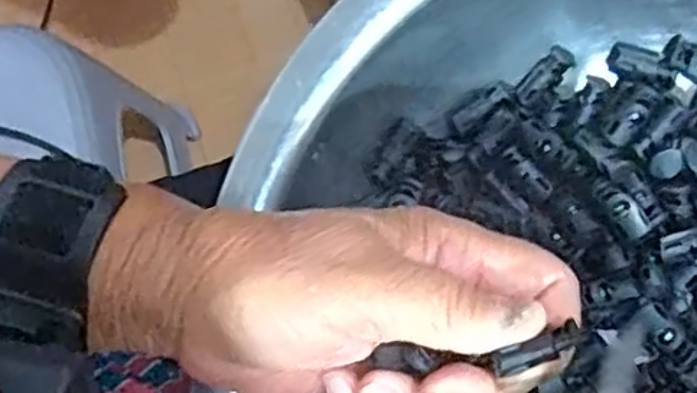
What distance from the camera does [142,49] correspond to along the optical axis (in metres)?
0.96

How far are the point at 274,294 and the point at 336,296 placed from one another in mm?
18

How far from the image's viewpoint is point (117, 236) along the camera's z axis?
0.25 meters

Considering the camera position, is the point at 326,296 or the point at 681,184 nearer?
the point at 326,296

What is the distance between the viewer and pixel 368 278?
0.765 feet

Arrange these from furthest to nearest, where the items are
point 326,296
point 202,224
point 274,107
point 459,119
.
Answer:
point 459,119, point 274,107, point 202,224, point 326,296

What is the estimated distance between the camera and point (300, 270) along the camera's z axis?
0.24 metres

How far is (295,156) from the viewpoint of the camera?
31.6 cm

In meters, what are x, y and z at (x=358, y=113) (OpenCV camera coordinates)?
(0.004, -0.032, 0.321)

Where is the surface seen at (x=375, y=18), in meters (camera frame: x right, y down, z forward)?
(0.010, -0.065, 0.301)

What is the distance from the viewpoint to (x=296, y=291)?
23.3 centimetres

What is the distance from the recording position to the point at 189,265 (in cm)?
24.8

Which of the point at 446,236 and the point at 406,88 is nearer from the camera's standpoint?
the point at 446,236

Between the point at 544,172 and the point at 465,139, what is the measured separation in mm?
36

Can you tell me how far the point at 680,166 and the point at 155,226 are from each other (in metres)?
0.20

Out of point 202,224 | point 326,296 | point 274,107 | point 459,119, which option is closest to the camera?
point 326,296

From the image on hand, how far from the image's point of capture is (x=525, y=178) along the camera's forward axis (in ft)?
1.13

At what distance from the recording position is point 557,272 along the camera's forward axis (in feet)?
0.85

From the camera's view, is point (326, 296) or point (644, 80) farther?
point (644, 80)

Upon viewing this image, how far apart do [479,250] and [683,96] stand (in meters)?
0.13

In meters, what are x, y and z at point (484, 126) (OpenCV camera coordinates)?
(0.057, -0.029, 0.343)

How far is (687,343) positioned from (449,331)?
0.417 ft
